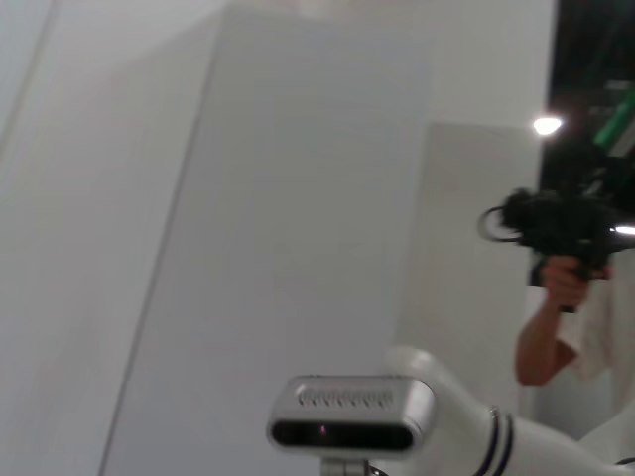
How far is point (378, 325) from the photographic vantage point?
942mm

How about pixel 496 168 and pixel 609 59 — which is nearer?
pixel 496 168

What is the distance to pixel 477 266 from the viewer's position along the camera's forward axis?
1.893 metres

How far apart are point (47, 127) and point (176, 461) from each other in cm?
49.9

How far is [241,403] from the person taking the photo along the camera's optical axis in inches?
35.54

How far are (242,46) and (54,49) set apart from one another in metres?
0.466

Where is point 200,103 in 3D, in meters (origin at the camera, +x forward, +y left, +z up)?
(1.045, 0.190, 0.237)

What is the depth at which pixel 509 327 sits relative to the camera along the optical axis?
1824 mm

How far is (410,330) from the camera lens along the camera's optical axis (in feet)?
6.025

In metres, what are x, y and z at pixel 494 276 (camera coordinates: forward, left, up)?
(1.881, -0.569, -0.110)

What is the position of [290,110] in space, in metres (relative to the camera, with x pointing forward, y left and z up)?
(1.044, 0.036, 0.225)

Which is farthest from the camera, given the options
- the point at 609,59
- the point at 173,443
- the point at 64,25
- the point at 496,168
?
the point at 609,59

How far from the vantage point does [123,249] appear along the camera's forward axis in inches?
33.78

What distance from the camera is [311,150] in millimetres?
1023

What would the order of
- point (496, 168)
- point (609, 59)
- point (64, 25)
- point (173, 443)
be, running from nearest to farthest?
point (64, 25) < point (173, 443) < point (496, 168) < point (609, 59)

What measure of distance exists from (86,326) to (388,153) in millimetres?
548

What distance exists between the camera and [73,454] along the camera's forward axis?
799 mm

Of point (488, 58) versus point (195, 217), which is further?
point (488, 58)

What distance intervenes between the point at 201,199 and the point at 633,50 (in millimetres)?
4125

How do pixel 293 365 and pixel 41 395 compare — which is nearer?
pixel 41 395

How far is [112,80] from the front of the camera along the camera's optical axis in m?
0.785

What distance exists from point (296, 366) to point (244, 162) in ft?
1.147

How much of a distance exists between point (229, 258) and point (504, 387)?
3.722 feet
